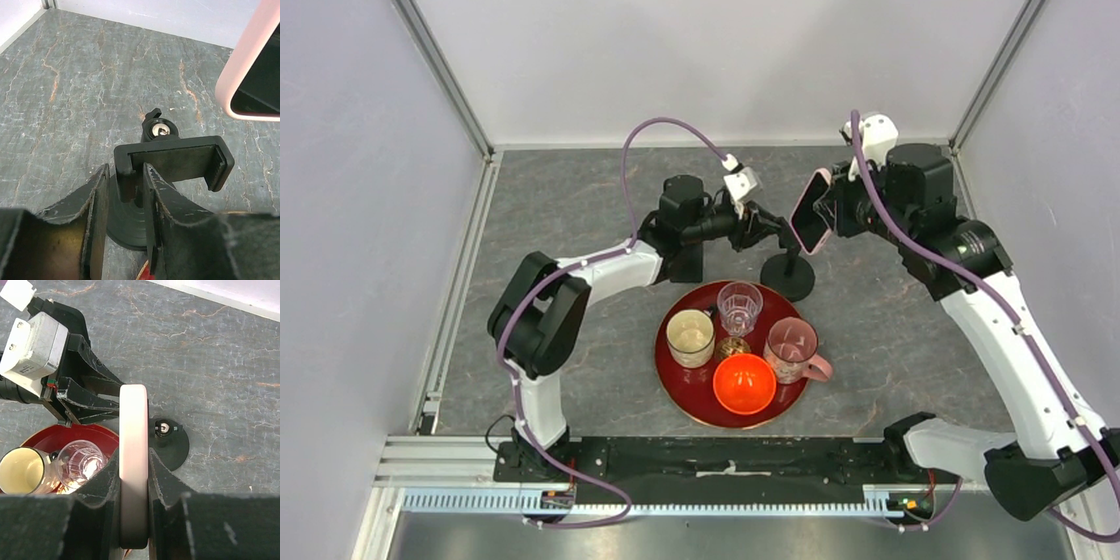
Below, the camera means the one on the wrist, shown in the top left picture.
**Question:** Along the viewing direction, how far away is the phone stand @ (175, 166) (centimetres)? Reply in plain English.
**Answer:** From where the picture was taken, the phone stand @ (175, 166) is about 15.5 centimetres away.

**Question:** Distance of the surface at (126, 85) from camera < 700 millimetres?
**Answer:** yes

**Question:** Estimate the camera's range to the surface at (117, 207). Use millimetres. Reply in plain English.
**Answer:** Relative to the camera, the surface at (117, 207) sits at a depth of 296 millimetres.

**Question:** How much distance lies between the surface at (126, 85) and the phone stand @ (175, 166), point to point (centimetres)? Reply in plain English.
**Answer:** Measured in 3D, the distance from the surface at (126, 85) to the phone stand @ (175, 166) is 31.8 centimetres.

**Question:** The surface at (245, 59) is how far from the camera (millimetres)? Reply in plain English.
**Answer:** The estimated depth of the surface at (245, 59) from the camera is 81 millimetres.

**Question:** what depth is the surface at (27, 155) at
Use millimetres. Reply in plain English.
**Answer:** The distance between the lens and the surface at (27, 155) is 344 millimetres.

